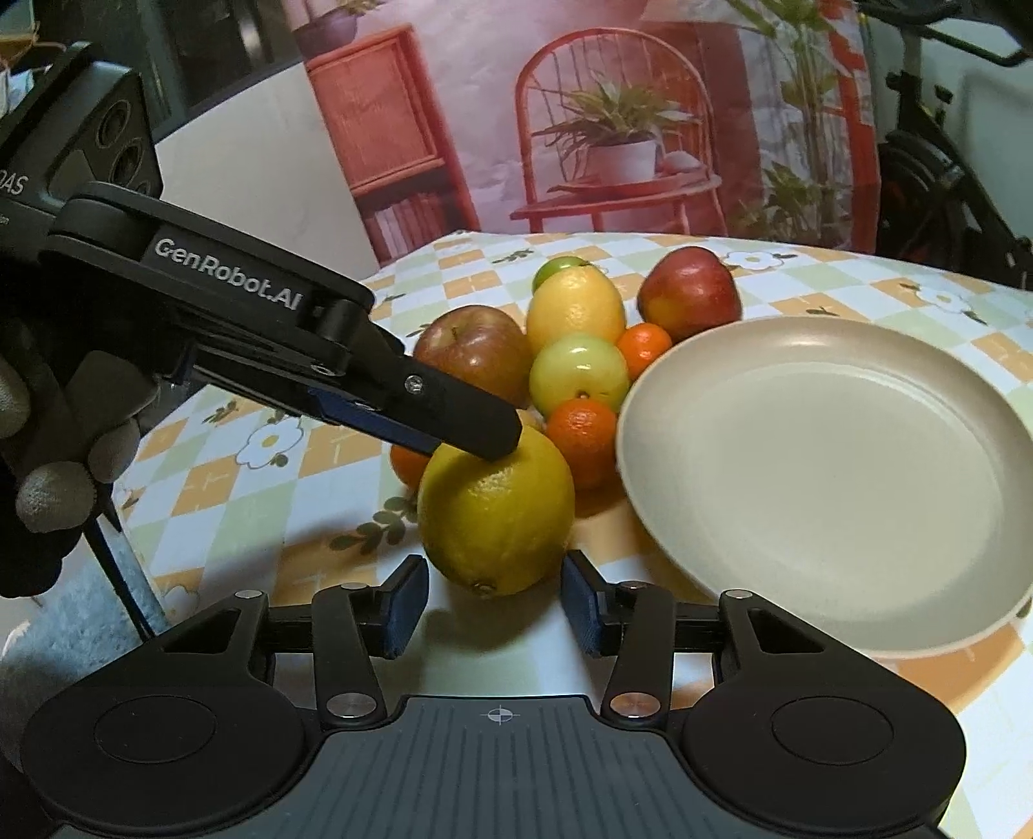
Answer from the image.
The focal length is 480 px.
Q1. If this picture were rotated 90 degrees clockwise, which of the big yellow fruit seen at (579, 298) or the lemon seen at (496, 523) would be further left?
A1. the lemon

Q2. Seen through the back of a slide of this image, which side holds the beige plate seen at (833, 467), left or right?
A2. left

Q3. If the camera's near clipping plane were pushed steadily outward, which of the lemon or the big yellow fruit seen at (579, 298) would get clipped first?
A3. the lemon

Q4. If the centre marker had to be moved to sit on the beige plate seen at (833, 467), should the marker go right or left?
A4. right

